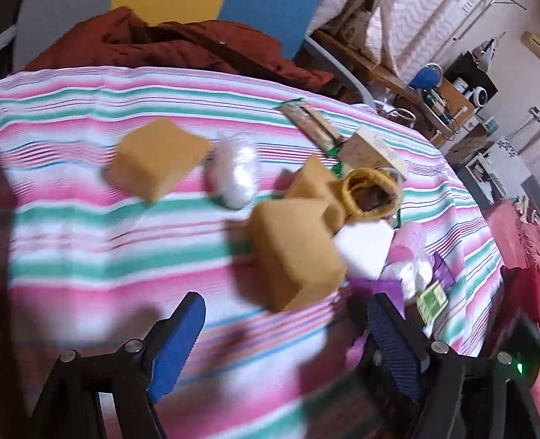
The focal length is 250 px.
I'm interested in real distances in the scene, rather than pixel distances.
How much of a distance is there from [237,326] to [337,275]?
76 millimetres

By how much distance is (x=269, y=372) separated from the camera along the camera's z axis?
148 mm

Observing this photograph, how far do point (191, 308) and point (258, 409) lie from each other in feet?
0.30

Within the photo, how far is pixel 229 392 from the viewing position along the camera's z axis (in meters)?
0.13

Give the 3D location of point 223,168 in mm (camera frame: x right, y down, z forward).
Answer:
(-38, -42, 202)

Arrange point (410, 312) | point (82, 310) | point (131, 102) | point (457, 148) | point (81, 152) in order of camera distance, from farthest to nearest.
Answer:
1. point (457, 148)
2. point (131, 102)
3. point (410, 312)
4. point (81, 152)
5. point (82, 310)

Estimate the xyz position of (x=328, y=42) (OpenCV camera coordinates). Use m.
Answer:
(0.266, -0.850, 0.962)

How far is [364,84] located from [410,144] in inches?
20.17

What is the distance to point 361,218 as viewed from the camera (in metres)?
0.23

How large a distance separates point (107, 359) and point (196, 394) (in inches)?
3.28

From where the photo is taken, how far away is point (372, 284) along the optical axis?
0.20 metres

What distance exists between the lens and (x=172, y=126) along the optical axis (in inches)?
7.61

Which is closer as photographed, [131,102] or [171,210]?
[171,210]

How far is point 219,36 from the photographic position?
1.337 ft

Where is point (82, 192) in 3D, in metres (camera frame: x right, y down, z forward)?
(-0.153, -0.022, 0.162)

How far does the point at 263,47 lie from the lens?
0.46 meters

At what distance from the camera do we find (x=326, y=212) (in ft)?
0.76

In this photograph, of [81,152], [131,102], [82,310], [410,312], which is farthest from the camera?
[131,102]

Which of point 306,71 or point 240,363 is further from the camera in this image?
point 306,71

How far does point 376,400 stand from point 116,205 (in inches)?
10.49

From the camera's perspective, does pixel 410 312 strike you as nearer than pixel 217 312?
No

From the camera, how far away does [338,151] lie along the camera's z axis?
0.33 metres

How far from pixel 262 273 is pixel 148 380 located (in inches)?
5.26
